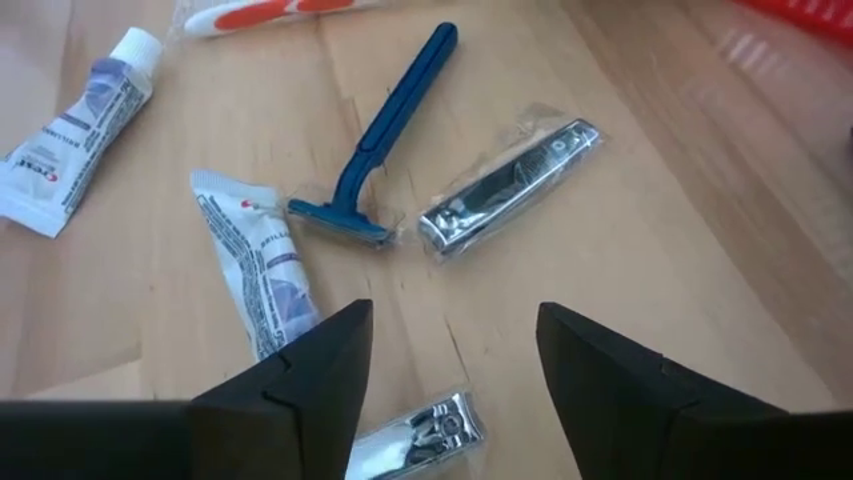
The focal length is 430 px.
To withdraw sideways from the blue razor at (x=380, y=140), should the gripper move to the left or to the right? right
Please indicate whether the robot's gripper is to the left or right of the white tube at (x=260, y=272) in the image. right
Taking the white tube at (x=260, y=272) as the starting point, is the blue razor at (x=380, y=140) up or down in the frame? up
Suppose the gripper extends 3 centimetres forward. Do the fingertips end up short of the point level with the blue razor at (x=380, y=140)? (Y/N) Y
